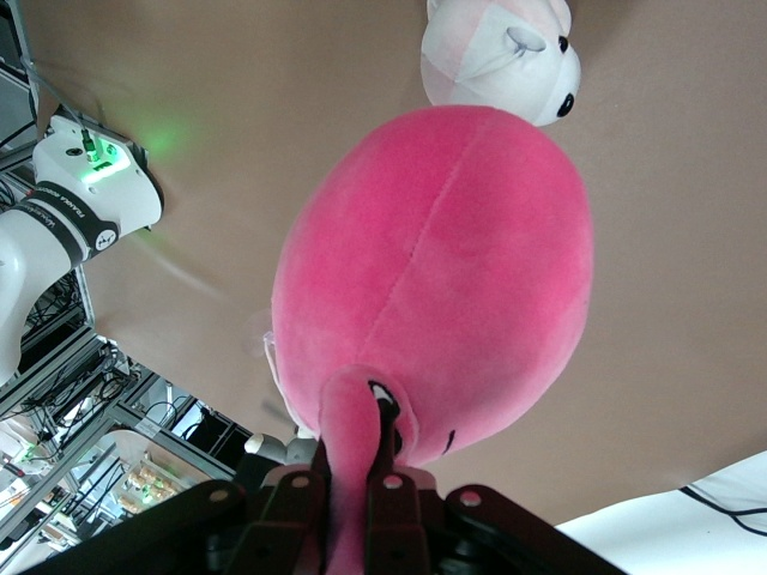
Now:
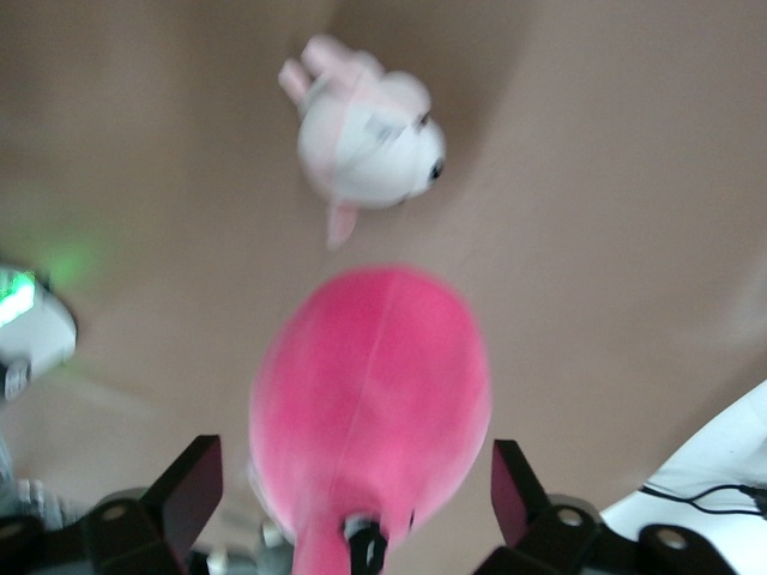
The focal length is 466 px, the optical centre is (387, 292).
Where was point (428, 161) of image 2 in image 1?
[559, 92]
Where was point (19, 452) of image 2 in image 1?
[101, 307]
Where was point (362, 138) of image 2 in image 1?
[495, 49]
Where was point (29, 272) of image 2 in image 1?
[126, 145]
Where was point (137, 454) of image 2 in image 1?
[198, 334]
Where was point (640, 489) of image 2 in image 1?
[682, 489]
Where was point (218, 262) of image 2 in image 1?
[304, 166]
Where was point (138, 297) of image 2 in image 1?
[222, 186]
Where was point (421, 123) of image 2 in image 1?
[561, 48]
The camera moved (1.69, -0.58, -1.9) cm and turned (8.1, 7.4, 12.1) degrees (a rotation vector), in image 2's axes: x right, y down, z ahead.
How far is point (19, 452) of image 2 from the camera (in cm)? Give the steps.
Same point in image 1: (101, 307)
Lens distortion: small
Without the rotation = (101, 307) rotated by (-8.1, -7.4, -12.1) degrees = (20, 452)
Disparity in x = 20 − 19 = 1 px, too small to triangulate
Depth ≈ 110.0 cm
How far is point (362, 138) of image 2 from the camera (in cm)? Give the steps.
Same point in image 1: (495, 49)
Lens distortion: small
Without the rotation = (495, 49) rotated by (-8.1, -7.4, -12.1) degrees = (386, 120)
Disparity in x = 386 − 362 = 24 px
Pixels from centre = 386 − 387 = -1 px
Depth = (focal length × move right − pixels from centre × move ahead) / disparity = (466 × 1.69 − (-1) × (-1.9)) / 24 = (787.54 − 1.9) / 24 = 785.64 / 24 = 32.7 cm
